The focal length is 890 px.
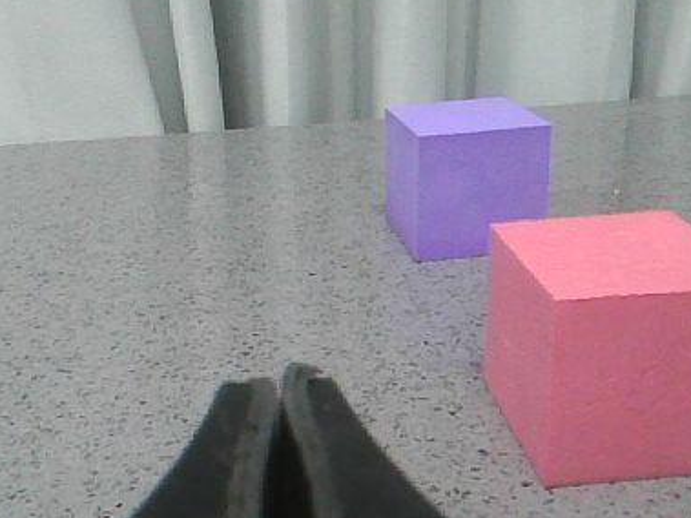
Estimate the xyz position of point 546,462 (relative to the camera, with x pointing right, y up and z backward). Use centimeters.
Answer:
(5.6, -5.7, -26.0)

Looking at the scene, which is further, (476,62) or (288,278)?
(476,62)

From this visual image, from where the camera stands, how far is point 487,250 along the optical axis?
417mm

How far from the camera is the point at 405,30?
65.5 cm

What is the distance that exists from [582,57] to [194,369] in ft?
1.530

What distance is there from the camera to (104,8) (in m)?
0.606

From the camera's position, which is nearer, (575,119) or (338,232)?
(338,232)

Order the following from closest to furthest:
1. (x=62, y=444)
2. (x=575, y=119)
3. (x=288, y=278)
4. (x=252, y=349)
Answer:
(x=62, y=444), (x=252, y=349), (x=288, y=278), (x=575, y=119)

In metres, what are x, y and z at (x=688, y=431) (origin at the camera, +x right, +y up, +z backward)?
(0.095, -0.048, -0.260)

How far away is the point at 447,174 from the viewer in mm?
399

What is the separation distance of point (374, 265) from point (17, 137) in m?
0.347

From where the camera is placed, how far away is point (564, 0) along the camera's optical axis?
2.190 feet

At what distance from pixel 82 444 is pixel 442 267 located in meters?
0.186

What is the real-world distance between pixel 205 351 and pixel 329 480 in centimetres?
25.3

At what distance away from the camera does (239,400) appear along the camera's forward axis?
0.111 meters

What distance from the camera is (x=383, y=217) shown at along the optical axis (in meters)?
0.469

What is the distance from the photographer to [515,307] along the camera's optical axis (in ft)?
0.903

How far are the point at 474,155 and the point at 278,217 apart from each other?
4.79 inches

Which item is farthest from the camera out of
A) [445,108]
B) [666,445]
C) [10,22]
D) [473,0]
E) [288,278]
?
[473,0]

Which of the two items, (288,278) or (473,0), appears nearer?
(288,278)

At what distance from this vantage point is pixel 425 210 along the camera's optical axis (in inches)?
15.92

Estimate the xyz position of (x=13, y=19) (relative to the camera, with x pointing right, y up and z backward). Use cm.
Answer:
(-23.0, 16.6, -60.1)

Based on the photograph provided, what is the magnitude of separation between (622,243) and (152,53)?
0.452 meters
